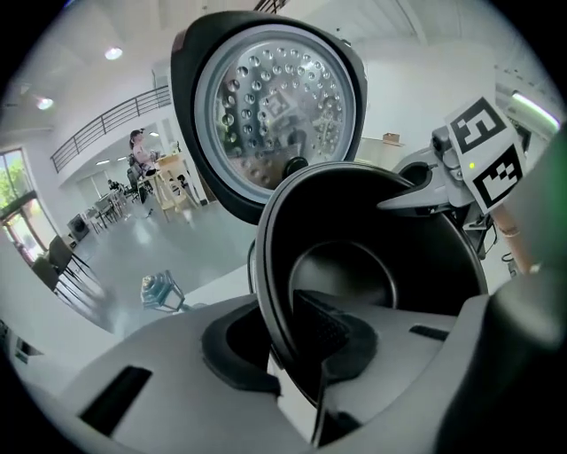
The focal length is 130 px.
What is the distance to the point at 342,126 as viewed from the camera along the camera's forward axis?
0.583 feet

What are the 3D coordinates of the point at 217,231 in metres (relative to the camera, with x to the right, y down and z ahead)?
(-0.778, 0.068, 1.482)

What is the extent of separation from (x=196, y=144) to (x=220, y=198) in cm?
6.0

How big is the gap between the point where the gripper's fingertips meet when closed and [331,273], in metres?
0.082

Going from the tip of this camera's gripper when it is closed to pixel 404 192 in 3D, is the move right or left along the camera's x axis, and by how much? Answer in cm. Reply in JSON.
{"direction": "right", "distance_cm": 15.9}

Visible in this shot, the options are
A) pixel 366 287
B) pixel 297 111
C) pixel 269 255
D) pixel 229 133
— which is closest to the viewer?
pixel 269 255

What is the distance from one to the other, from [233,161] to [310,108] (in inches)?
4.85

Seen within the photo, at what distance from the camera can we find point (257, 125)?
0.126m

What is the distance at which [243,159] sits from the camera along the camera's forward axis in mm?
141

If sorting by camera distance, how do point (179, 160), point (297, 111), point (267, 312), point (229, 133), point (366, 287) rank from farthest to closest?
point (179, 160)
point (366, 287)
point (297, 111)
point (229, 133)
point (267, 312)

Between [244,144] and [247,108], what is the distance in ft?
0.126

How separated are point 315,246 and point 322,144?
156mm

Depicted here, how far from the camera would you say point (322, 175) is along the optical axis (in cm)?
13.7

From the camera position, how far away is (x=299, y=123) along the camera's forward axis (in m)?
0.149

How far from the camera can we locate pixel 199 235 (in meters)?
1.458

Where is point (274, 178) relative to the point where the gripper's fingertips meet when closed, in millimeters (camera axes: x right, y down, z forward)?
(-21, -119, 69)

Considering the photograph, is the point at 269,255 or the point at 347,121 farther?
the point at 347,121

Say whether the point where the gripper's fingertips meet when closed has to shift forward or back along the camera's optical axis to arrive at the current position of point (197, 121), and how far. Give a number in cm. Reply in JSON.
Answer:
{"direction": "back", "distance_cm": 2.1}

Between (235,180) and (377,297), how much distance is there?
24.5 cm

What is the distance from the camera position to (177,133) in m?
1.283

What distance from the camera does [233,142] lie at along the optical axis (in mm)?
124

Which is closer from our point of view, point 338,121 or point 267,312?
point 267,312

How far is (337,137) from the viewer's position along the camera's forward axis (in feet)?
0.621

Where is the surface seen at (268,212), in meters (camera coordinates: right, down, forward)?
(-0.012, -0.011, 0.108)

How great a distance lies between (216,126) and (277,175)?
0.320ft

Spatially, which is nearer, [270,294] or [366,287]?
[270,294]

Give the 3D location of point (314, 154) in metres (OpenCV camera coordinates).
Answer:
(0.047, -0.111, 0.191)
